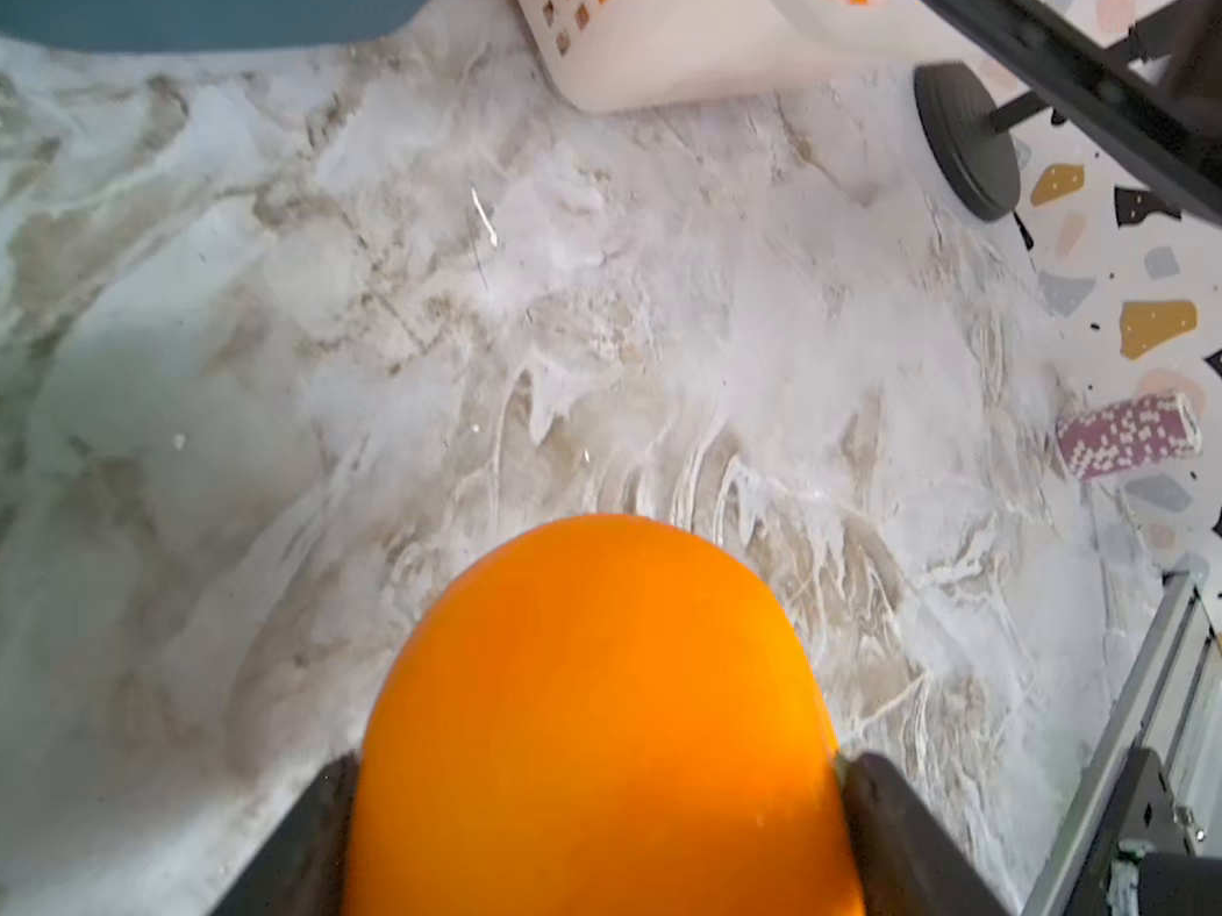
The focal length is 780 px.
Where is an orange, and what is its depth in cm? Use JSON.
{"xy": [597, 860], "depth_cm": 7.4}
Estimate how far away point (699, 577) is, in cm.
9.4
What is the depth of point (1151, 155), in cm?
12.4
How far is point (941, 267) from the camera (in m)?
0.456
